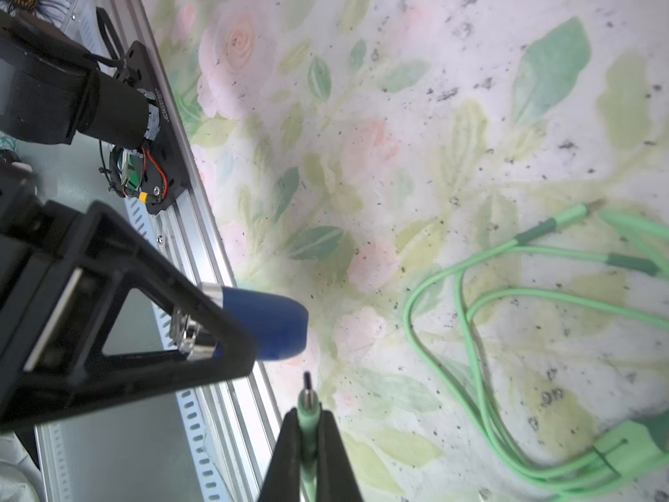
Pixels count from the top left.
1. How far does point (590, 269) sit from point (577, 416)? (Unit: inches) Number only.
2.8
2. Point (243, 246) and point (573, 295): which is further from the camera?
point (243, 246)
3. Determine whether point (400, 195) is positioned farther from the camera than the green plug at pixel (307, 427). (yes/no)
Yes.
4. What distance is point (577, 416) from the camera at? (Unit: inches) Number only.
6.2
5. distance from camera to point (574, 273)? (Unit: inches) Number only.
6.3
6. Estimate depth: point (516, 60). (Unit: inches) Number only.
6.9
7. How far into the scene is point (590, 269), counting from the camera? (Unit: inches) Number only.
6.2
